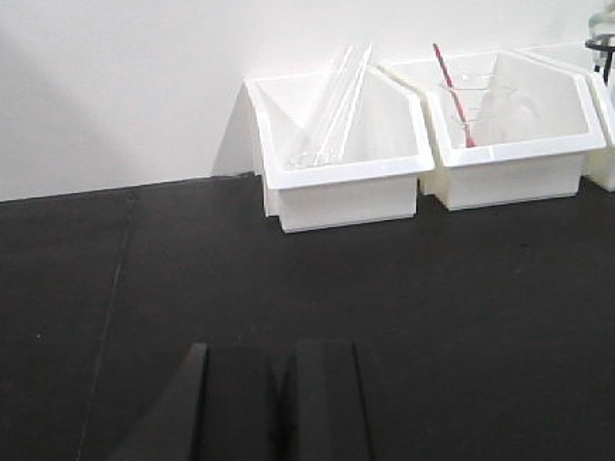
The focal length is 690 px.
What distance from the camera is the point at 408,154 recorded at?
65.1cm

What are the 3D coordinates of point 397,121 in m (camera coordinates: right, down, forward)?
(0.087, -0.106, 0.678)

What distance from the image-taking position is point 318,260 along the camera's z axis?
59.3cm

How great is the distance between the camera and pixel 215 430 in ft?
0.307

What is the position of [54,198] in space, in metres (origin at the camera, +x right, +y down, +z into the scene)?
(-0.294, -0.038, 0.799)

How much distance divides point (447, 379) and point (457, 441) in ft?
0.184

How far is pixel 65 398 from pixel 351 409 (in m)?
0.379

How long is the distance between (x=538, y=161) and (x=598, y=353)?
0.257 m

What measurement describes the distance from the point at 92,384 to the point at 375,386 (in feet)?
0.667

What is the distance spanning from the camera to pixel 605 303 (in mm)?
498

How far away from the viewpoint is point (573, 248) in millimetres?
580

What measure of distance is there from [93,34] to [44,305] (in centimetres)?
34.2

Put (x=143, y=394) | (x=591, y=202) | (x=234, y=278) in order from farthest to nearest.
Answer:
(x=591, y=202)
(x=234, y=278)
(x=143, y=394)

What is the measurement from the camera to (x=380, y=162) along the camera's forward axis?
623 millimetres

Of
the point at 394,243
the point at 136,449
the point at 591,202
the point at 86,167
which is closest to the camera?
the point at 136,449

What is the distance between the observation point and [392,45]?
0.813m

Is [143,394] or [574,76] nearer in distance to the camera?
[143,394]

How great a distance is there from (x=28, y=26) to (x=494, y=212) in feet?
1.713

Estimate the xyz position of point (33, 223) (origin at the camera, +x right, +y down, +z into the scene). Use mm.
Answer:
(-286, -7, 719)

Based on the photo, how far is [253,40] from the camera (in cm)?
78.3

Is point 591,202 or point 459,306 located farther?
point 591,202

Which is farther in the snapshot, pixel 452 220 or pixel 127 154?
pixel 127 154

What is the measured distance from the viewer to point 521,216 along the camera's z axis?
0.649 m
